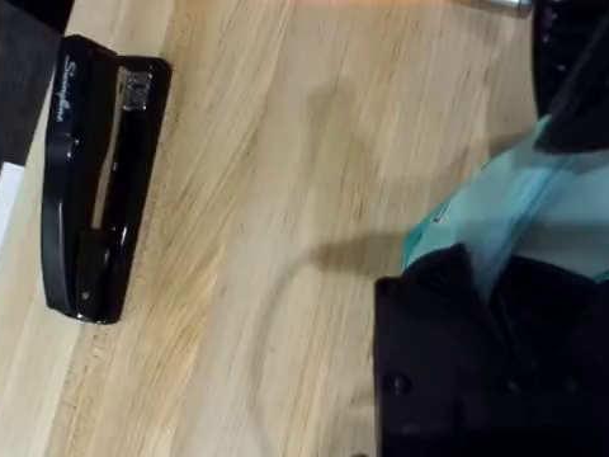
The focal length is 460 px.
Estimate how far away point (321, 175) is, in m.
0.296
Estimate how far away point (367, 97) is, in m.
0.296
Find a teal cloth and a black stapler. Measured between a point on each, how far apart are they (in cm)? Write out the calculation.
Teal cloth: pixel (560, 216), depth ~ 18.2 cm
Black stapler: pixel (97, 191), depth ~ 29.3 cm
Gap across the image ~ 24.7 cm
Depth gap = 29.3 - 18.2 = 11.1 cm
Total distance = sqrt(gap across the image**2 + depth gap**2) = sqrt(24.7**2 + 11.1**2) = 27.1 cm
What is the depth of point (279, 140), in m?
0.306
